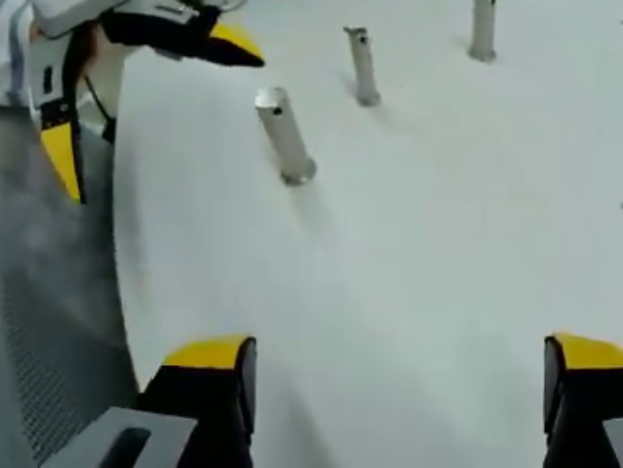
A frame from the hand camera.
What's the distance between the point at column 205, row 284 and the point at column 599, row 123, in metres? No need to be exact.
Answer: About 0.30 m.
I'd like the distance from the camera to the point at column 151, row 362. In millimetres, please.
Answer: About 192 mm.
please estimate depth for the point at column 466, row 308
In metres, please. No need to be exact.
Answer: About 0.16 m.
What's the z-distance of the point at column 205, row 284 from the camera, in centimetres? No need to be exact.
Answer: About 21 cm.
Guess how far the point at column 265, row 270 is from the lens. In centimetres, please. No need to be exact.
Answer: About 21 cm.
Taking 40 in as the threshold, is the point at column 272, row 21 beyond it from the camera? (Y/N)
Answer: N.
